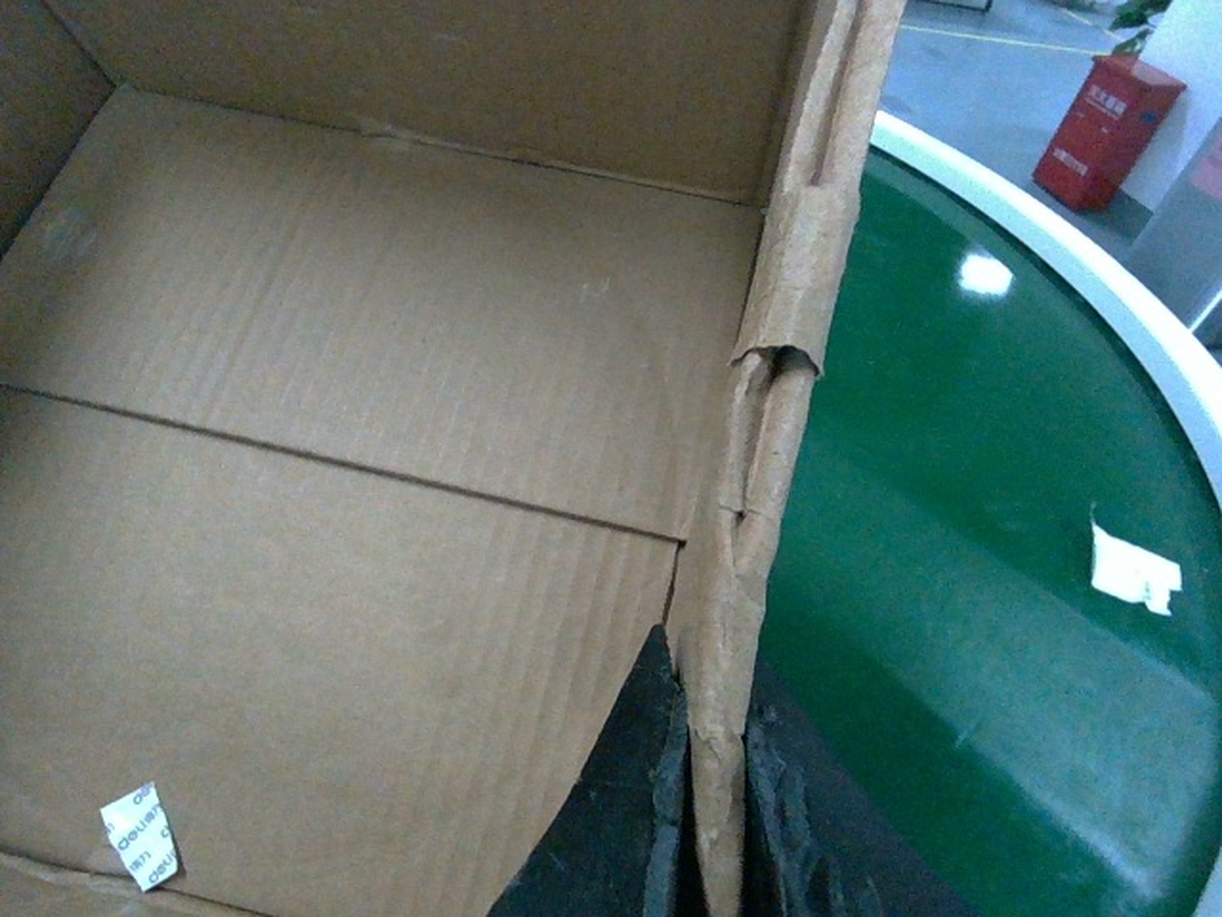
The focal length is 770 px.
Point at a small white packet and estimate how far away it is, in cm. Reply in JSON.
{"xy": [136, 835], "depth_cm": 24.3}
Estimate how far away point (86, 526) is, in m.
0.27
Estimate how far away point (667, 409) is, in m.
0.29
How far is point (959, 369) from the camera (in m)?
0.81
